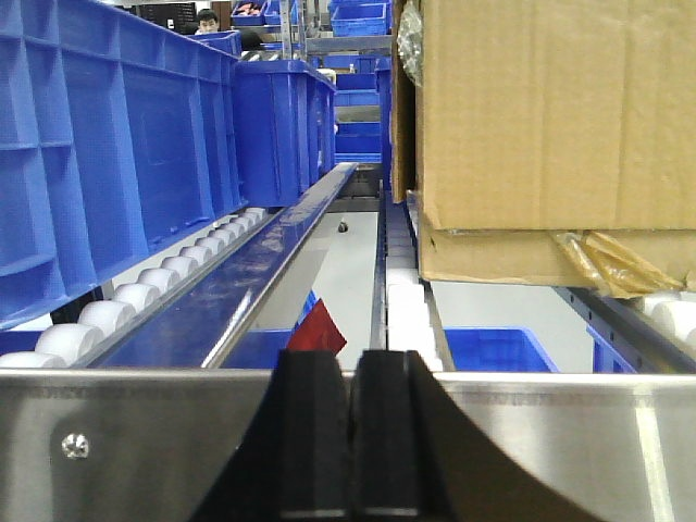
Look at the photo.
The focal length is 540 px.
closest to cam between pixel column 138, row 468 and the cardboard box @ column 544, row 121?
=> Pixel column 138, row 468.
How far from the camera would you say the steel rail @ column 132, row 436 is? No need to be exact.
=> 15 cm.
closer to camera: pixel column 143, row 208 or pixel column 494, row 499?
=> Pixel column 494, row 499.
Let me know the depth of pixel column 409, row 424. No need to be exact.
=> 9 cm.
does the camera sit more than 40 cm from pixel column 452, row 221
=> No.
